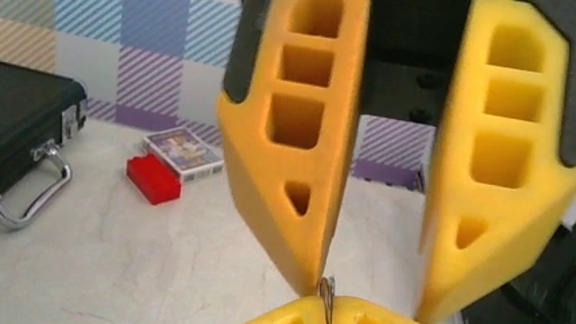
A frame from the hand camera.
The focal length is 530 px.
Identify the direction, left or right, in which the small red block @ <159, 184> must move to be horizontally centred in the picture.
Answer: Right
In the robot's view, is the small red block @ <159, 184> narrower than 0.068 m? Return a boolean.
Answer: True
